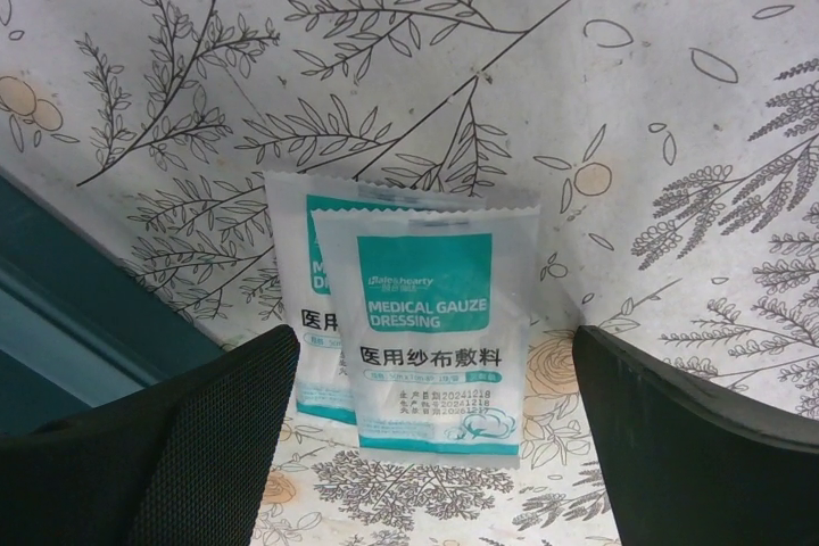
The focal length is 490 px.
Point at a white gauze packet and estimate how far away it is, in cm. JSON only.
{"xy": [429, 270], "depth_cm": 13.5}
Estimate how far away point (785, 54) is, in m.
0.104
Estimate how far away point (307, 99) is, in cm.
11.9
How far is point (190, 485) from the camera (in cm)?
8.8
